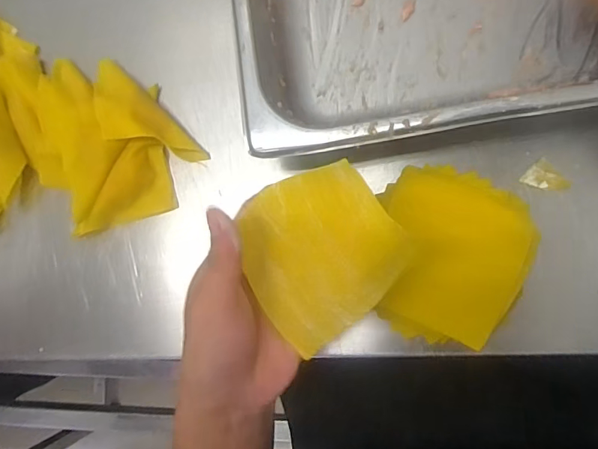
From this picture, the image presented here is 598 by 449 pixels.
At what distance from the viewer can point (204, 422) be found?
0.272 metres

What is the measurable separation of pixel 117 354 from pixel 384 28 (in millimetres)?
343

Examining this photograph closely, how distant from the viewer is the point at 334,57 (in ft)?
1.256

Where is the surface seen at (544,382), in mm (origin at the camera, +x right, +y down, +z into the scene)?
(252, 162, 474)

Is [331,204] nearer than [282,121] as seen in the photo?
Yes

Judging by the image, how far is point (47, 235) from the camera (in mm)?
412

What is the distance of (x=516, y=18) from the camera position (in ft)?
1.183

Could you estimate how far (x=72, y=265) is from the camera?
1.328 feet

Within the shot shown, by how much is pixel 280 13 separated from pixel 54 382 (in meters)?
1.021

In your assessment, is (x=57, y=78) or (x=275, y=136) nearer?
(x=275, y=136)

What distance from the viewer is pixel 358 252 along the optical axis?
0.255m

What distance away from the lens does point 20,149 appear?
1.351ft

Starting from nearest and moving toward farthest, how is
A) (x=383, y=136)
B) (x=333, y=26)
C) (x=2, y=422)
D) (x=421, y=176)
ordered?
(x=383, y=136) → (x=421, y=176) → (x=333, y=26) → (x=2, y=422)

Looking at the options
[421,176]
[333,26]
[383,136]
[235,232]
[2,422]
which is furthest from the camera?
[2,422]

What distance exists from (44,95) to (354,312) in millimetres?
314

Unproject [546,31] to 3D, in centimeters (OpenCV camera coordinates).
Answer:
(19.0, -14.8, 35.5)

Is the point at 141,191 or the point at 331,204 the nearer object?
the point at 331,204

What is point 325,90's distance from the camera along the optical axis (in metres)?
0.381

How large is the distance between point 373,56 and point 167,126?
0.575ft

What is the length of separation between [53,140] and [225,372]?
0.259 metres

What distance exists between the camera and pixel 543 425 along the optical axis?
46.8cm

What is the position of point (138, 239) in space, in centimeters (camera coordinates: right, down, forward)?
(-13.3, 1.2, 39.9)
